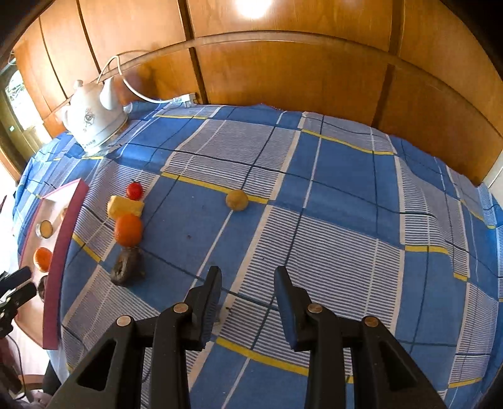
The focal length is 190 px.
[request] Could you work out the distance between the yellow chunk @ x=119, y=205 and the small tan fruit @ x=236, y=199?
A. 219 millimeters B. 144 millimeters
[reply] B
[request] Find the true width of the small tan fruit @ x=236, y=199.
A. 108 millimeters B. 12 millimeters C. 52 millimeters D. 25 millimeters
[reply] D
[request] How far away does the yellow chunk @ x=119, y=205 sit from the point where this was shot?
A. 292 millimeters B. 198 millimeters
[reply] B
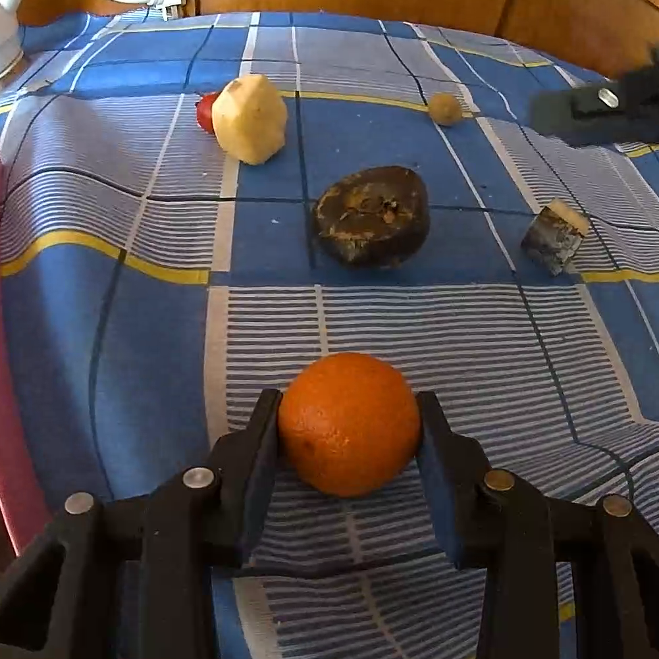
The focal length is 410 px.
[request] Could you work out the distance between the small tan round fruit @ x=442, y=105 and the dark round fruit @ x=373, y=218?
A. 105 millimeters B. 212 millimeters C. 149 millimeters D. 74 millimeters
[reply] C
[request] Find the true width of the dark round fruit @ x=373, y=218.
A. 45 millimeters B. 72 millimeters
[reply] A
[request] How far away does the small tan round fruit @ x=442, y=105 sit from the point where this was shot?
A. 116 millimeters B. 1123 millimeters C. 247 millimeters D. 526 millimeters
[reply] C
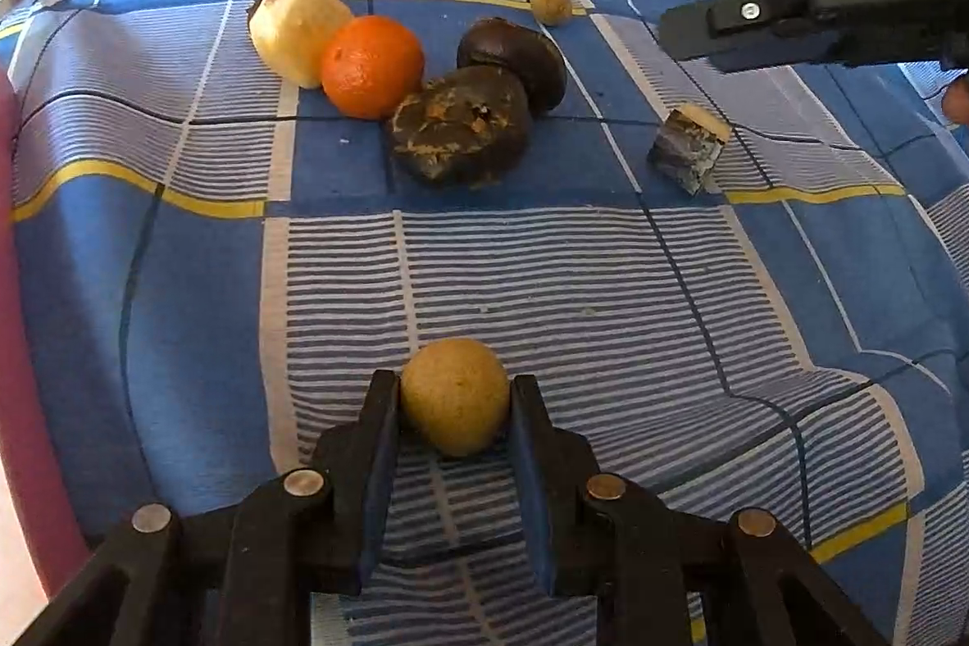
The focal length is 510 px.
[request] Could you work out the distance between the small round tan fruit @ x=457, y=382 and the blue checked cloth @ x=821, y=338?
A. 102 millimeters B. 70 millimeters C. 148 millimeters D. 214 millimeters
[reply] C
[request] Find the true width of the small round tan fruit @ x=457, y=382. [mm]
[reply] 25 millimeters
[request] How far away does the small round tan fruit @ x=457, y=382 sit from the point where this was shot?
A. 21 millimeters B. 106 millimeters C. 36 millimeters D. 62 millimeters
[reply] B
